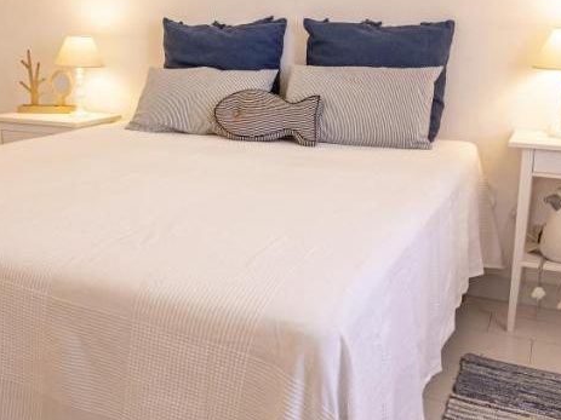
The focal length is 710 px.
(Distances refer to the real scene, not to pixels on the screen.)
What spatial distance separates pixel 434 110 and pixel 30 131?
6.38ft

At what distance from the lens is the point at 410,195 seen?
1.99 m

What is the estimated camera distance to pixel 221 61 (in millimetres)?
3155

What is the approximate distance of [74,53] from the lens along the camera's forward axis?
3.46 metres

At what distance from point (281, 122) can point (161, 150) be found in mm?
513

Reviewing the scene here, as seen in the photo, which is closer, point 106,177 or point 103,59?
point 106,177

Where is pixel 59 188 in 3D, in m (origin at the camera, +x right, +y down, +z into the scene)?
(-0.62, -0.06, 1.92)

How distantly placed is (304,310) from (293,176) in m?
1.03

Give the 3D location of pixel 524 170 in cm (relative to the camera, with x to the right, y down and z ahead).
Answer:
(89, -16, 274)

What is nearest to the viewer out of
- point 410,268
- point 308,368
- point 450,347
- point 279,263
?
point 308,368

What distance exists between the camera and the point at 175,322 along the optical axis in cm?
122

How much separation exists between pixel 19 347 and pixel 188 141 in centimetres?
152

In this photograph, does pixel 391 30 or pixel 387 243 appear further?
pixel 391 30

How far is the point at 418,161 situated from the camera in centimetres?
250

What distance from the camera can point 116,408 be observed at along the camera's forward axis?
4.24 ft

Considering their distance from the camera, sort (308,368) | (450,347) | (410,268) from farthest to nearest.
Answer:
(450,347)
(410,268)
(308,368)

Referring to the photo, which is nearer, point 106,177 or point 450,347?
point 106,177

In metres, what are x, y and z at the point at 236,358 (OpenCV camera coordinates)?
(-0.08, 0.24, 1.18)

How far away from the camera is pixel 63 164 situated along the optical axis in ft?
7.45

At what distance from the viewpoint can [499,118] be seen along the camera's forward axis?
306cm

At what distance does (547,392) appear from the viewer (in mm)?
2412

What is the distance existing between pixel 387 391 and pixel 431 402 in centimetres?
102

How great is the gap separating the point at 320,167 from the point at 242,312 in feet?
3.89
